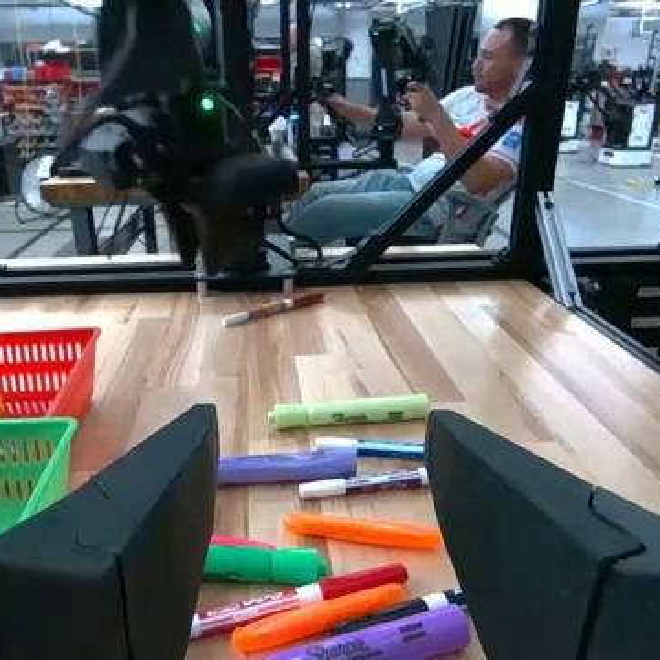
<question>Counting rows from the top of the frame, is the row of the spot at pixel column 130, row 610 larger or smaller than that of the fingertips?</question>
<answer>Larger.</answer>
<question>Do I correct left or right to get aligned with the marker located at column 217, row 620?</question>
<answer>Left.</answer>
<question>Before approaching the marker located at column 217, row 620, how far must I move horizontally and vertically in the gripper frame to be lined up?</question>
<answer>Left 41 mm; down 167 mm.</answer>
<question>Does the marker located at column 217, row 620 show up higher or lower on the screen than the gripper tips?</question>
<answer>Lower.</answer>
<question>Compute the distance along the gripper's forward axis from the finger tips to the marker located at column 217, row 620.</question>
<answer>121 mm.</answer>
